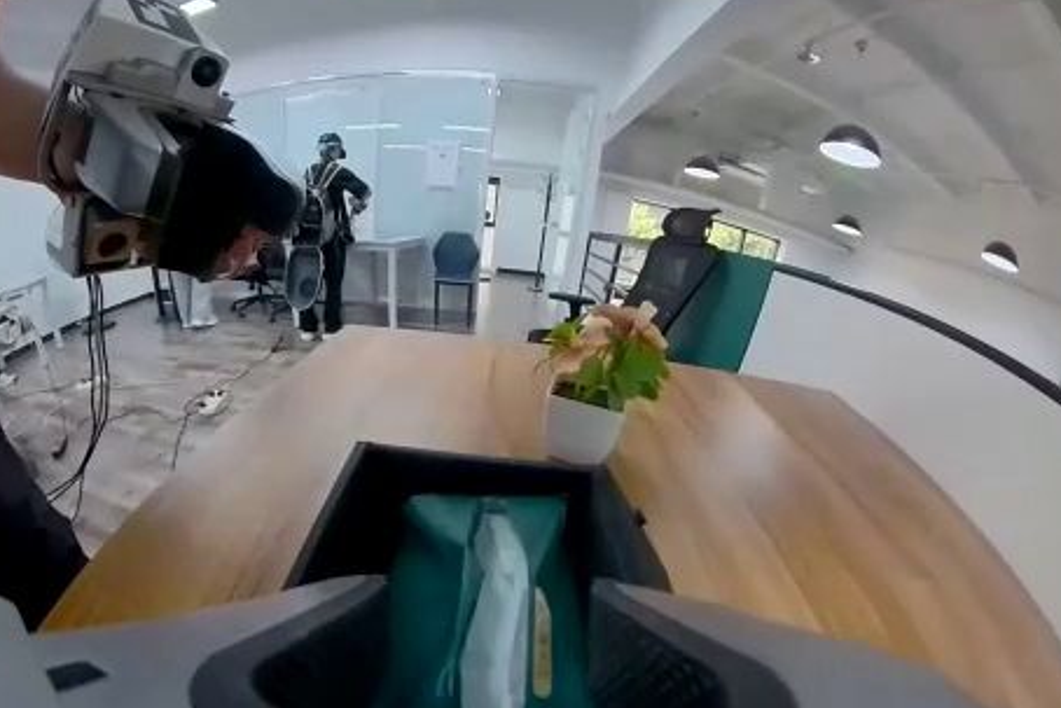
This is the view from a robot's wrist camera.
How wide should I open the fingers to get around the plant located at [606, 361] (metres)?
Best guess: 0.093 metres.
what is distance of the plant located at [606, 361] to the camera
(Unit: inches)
10.8 inches.
